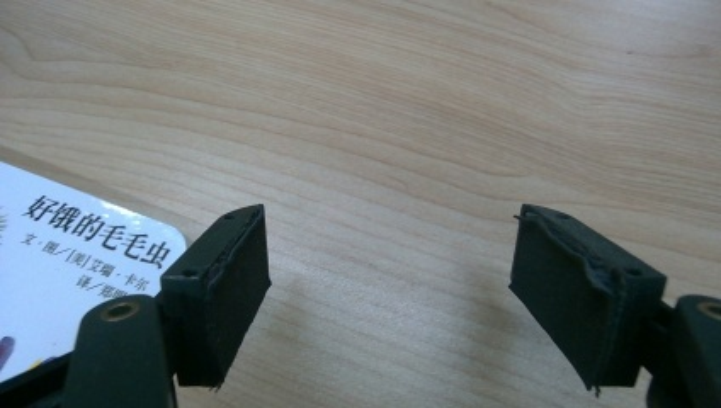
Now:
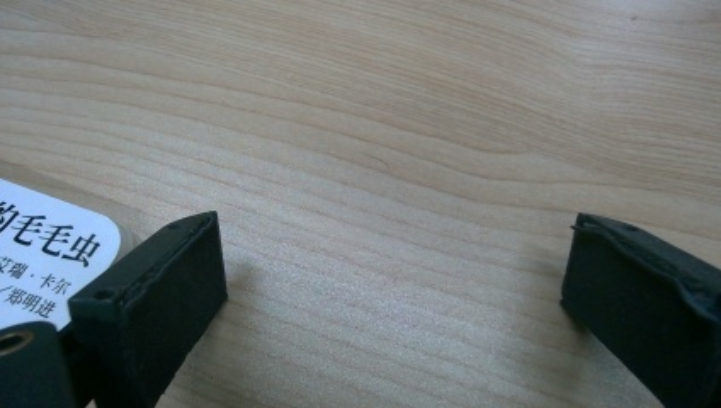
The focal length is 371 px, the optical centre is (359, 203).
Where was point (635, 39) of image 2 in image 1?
[629, 73]
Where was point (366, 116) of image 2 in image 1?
[388, 141]
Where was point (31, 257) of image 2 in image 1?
[116, 260]
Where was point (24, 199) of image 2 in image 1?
[108, 212]
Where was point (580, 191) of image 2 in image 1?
[574, 210]
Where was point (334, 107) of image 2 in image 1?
[359, 133]
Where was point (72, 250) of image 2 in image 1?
[148, 255]
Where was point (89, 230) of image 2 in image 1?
[160, 238]
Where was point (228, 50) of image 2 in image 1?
[267, 80]
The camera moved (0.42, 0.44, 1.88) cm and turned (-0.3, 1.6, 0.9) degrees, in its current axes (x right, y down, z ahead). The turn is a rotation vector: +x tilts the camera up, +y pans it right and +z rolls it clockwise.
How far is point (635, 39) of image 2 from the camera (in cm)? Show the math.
In image 1: (629, 73)
Lens distortion: small
Corrected for the turn = (629, 73) rotated by (0.3, -1.6, -0.9) degrees = (612, 69)
Parallax in y = 69 - 39 = 30 px
Pixels from centre = 69 - 203 = -134 px
Depth = (focal length * move down - pixels from centre * move ahead) / parallax = (371 * 0.44 - (-134) * 1.88) / 30 = (163.24 - (-251.92)) / 30 = 415.16 / 30 = 13.8 cm
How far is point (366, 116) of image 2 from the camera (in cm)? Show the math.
In image 1: (388, 141)
Lens distortion: small
Corrected for the turn = (388, 141) rotated by (0.3, -1.6, -0.9) degrees = (377, 139)
Parallax in y = 139 - 116 = 23 px
Pixels from centre = 139 - 203 = -64 px
Depth = (focal length * move down - pixels from centre * move ahead) / parallax = (371 * 0.44 - (-64) * 1.88) / 23 = (163.24 - (-120.32)) / 23 = 283.56 / 23 = 12.3 cm
